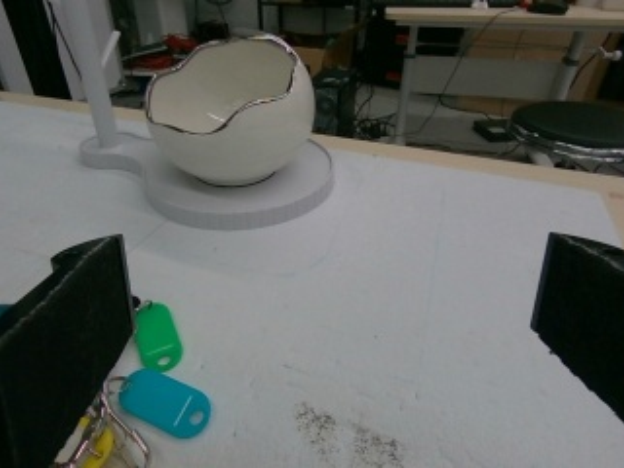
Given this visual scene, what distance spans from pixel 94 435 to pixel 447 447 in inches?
5.88

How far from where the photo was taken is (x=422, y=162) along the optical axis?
440 mm

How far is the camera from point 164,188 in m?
0.34

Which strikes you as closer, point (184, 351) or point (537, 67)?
point (184, 351)

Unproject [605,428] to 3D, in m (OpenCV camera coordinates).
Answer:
(0.131, 0.087, 0.197)

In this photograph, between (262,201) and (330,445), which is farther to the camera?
(262,201)

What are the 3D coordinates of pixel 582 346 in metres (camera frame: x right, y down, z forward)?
(0.048, 0.020, 0.078)

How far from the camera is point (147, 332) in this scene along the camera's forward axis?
223 mm

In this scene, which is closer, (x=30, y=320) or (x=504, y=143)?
(x=30, y=320)

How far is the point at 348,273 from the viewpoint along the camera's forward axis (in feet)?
0.91

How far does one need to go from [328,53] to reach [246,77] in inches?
87.51

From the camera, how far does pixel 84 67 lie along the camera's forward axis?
0.36 meters

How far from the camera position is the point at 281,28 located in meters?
2.98

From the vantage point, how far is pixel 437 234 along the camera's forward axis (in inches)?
12.45

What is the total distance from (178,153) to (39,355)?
261 millimetres

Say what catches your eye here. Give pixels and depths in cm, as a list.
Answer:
- blue tag (164, 404): 18.9 cm
- green tag (158, 338): 22.1 cm

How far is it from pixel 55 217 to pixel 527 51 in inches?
82.57

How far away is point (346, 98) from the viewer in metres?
1.81
